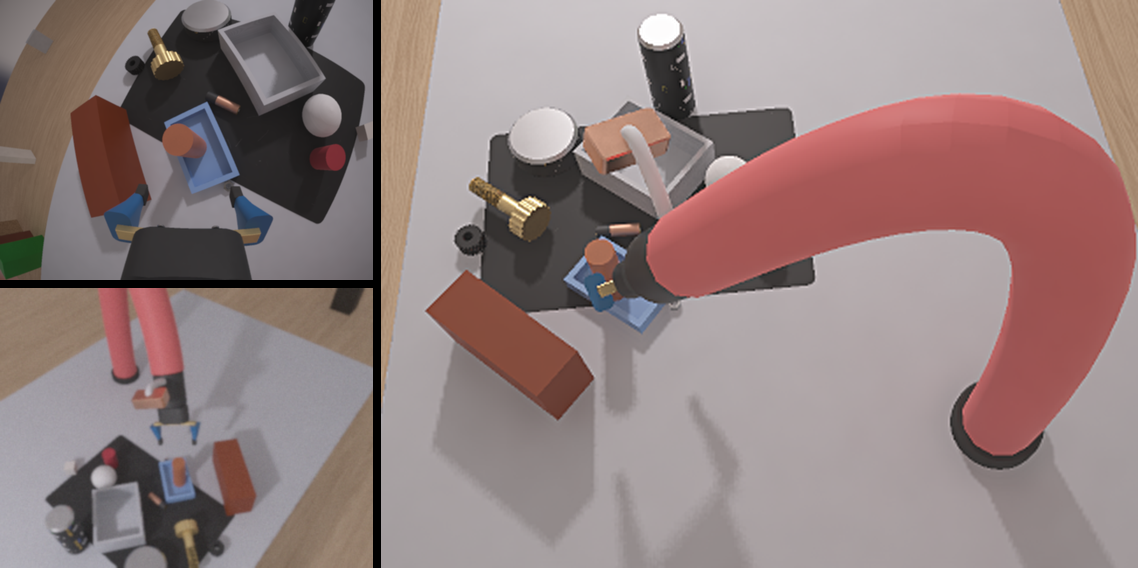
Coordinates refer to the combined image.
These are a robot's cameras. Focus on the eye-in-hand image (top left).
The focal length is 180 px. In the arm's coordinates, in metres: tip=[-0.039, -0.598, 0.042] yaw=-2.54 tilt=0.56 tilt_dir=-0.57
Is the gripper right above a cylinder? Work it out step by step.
Cylinder: pixel (183, 142)
Where the gripper would land: (204, 181)
Offset right in the image: about -0.006 m
Offset up in the image: about 0.046 m
Image right, in the arm's axes = (cos(yaw), sin(yaw)) = (cos(-2.54), sin(-2.54)) = (-0.824, -0.566)
Image up, in the arm's axes = (-sin(yaw), cos(yaw)) = (0.566, -0.824)
Move = offset right * image right + offset up * image up = -0.006 * (-0.824, -0.566) + 0.046 * (0.566, -0.824) = (0.031, -0.035) m
Goal = tip + move = (-0.039, -0.598) + (0.031, -0.035) = (-0.008, -0.633) m
Distance to move = sqrt(0.031^2 + (-0.035)^2) = 0.047 m
Lined up (within 0.02 m)? 0.047 >= 0.02, so no
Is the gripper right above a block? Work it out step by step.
Block: pixel (105, 154)
Where the gripper would land: (204, 181)
Offset right in the image: about -0.109 m
Offset up in the image: about 0.032 m
Image right, in the arm's axes = (cos(yaw), sin(yaw)) = (cos(-2.54), sin(-2.54)) = (-0.824, -0.566)
Image up, in the arm's axes = (-sin(yaw), cos(yaw)) = (0.566, -0.824)
Move = offset right * image right + offset up * image up = -0.109 * (-0.824, -0.566) + 0.032 * (0.566, -0.824) = (0.108, 0.035) m
Goal = tip + move = (-0.039, -0.598) + (0.108, 0.035) = (0.069, -0.563) m
Distance to move = sqrt(0.108^2 + 0.035^2) = 0.114 m
Lined up (within 0.02 m)? 0.114 >= 0.02, so no
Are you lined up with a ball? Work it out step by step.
Ball: pixel (321, 115)
Where the gripper would land: (204, 181)
Offset right in the image: about 0.151 m
Offset up in the image: about 0.080 m
Image right, in the arm's axes = (cos(yaw), sin(yaw)) = (cos(-2.54), sin(-2.54)) = (-0.824, -0.566)
Image up, in the arm's axes = (-sin(yaw), cos(yaw)) = (0.566, -0.824)
Move = offset right * image right + offset up * image up = 0.151 * (-0.824, -0.566) + 0.080 * (0.566, -0.824) = (-0.079, -0.151) m
Goal = tip + move = (-0.039, -0.598) + (-0.079, -0.151) = (-0.118, -0.749) m
Distance to move = sqrt((-0.079)^2 + (-0.151)^2) = 0.170 m
Lined up (within 0.02 m)? 0.170 >= 0.02, so no
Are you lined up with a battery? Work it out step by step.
Battery: pixel (222, 103)
Where the gripper would land: (204, 181)
Offset right in the image: about 0.027 m
Offset up in the image: about 0.108 m
Image right, in the arm's axes = (cos(yaw), sin(yaw)) = (cos(-2.54), sin(-2.54)) = (-0.824, -0.566)
Image up, in the arm's axes = (-sin(yaw), cos(yaw)) = (0.566, -0.824)
Move = offset right * image right + offset up * image up = 0.027 * (-0.824, -0.566) + 0.108 * (0.566, -0.824) = (0.039, -0.104) m
Goal = tip + move = (-0.039, -0.598) + (0.039, -0.104) = (0.000, -0.702) m
Distance to move = sqrt(0.039^2 + (-0.104)^2) = 0.111 m
Lined up (within 0.02 m)? 0.111 >= 0.02, so no
